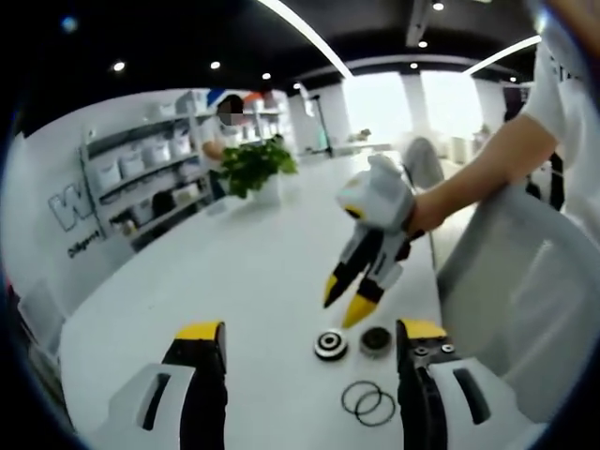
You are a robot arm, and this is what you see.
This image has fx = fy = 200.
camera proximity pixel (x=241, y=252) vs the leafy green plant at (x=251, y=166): pixel (x=241, y=252)
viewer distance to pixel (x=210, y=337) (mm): 84
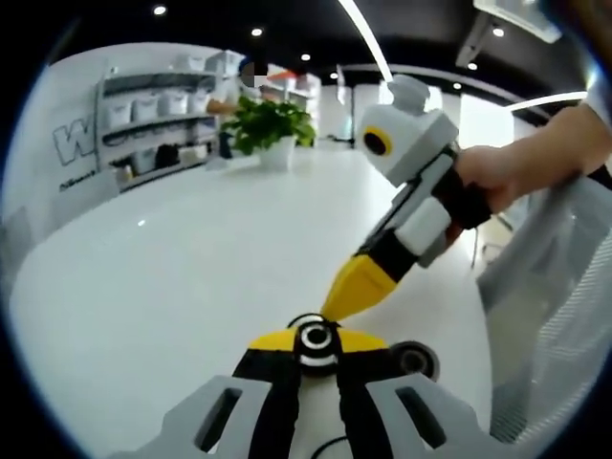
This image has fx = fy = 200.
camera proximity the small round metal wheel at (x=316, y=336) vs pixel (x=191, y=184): small round metal wheel at (x=316, y=336)
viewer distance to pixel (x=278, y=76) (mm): 2903
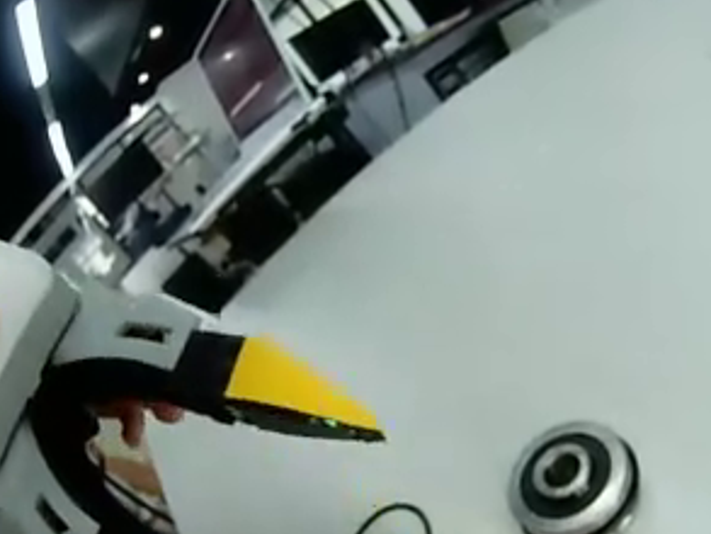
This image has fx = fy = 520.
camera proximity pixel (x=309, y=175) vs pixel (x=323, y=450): pixel (x=323, y=450)
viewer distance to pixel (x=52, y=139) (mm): 4190
